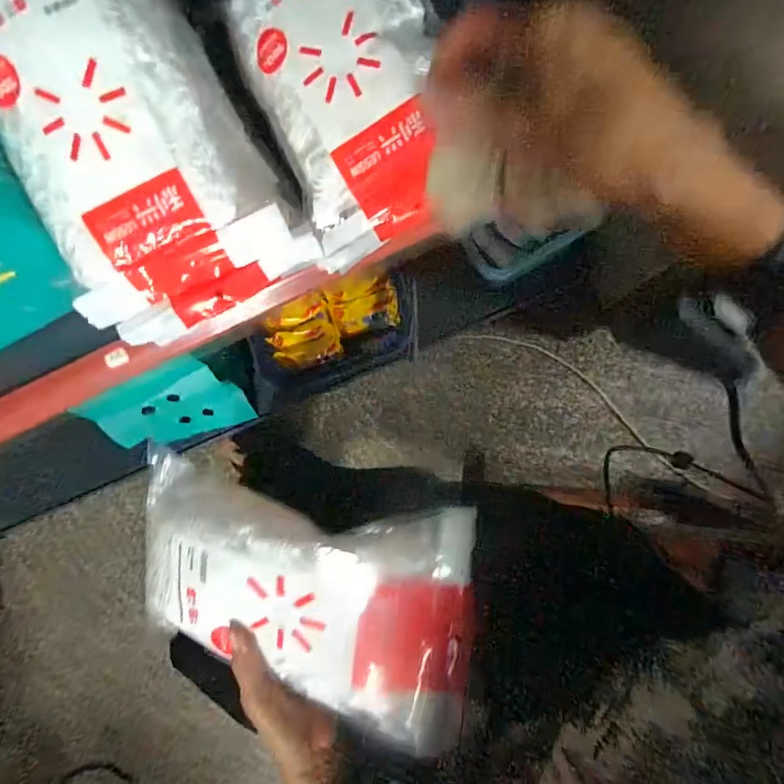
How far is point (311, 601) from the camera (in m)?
0.332
